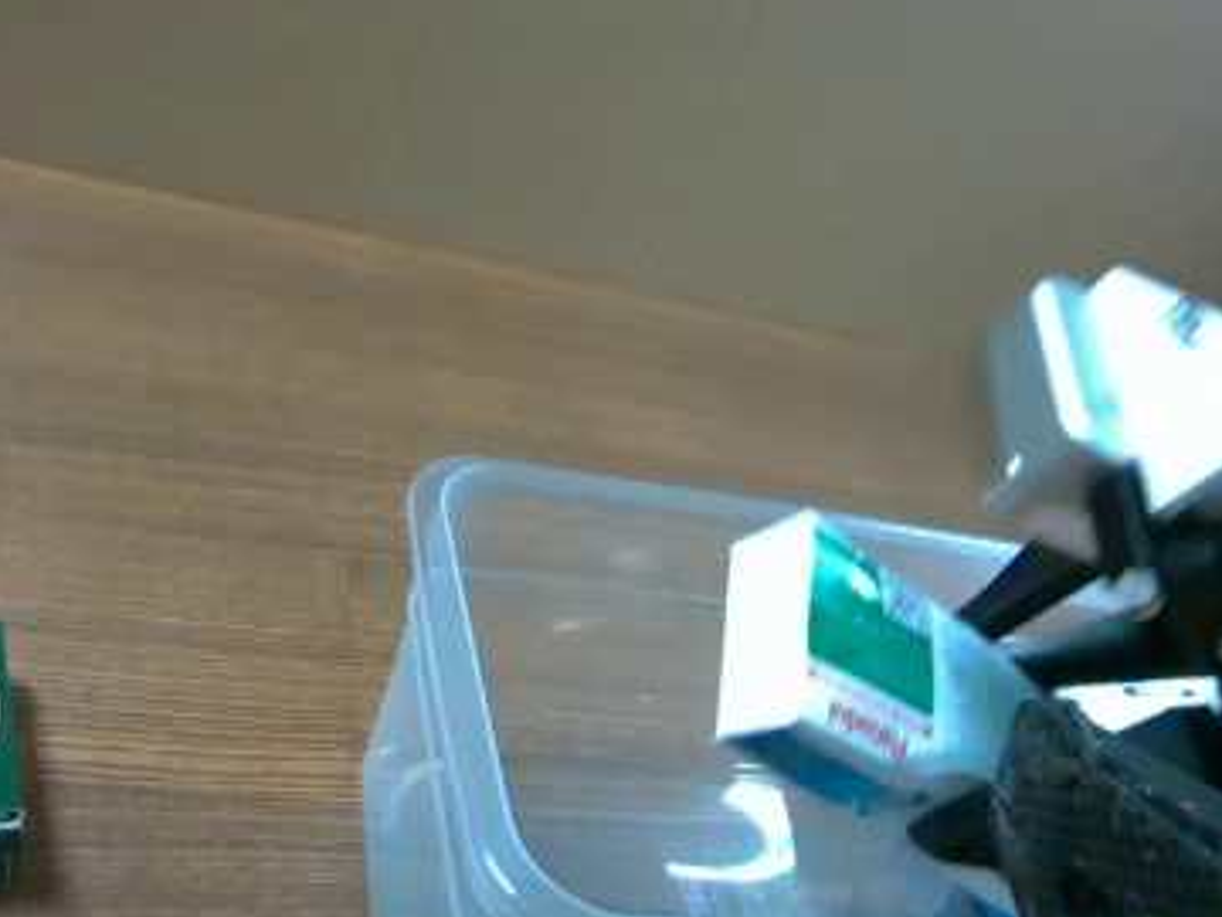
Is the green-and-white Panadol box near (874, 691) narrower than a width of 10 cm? yep
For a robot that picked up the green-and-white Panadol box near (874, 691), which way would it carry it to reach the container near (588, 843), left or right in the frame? left
